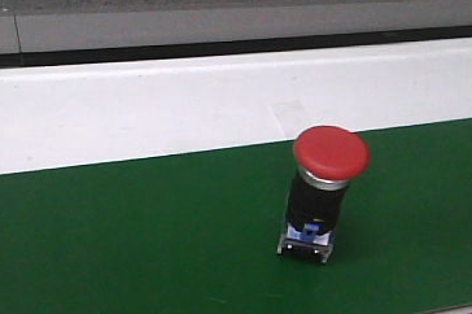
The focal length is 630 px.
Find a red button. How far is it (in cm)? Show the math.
Pixel: (331, 152)
Endpoints: (295, 153), (368, 153)
Apparent size = 368 - 295 = 73 px
Real size ~ 3.6 cm
Distance from the camera = focal length * real size / apparent size = 630 * 3.6 / 73 = 31.1 cm
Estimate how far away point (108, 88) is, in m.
0.557
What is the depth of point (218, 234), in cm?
37.8
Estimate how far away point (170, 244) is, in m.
0.370
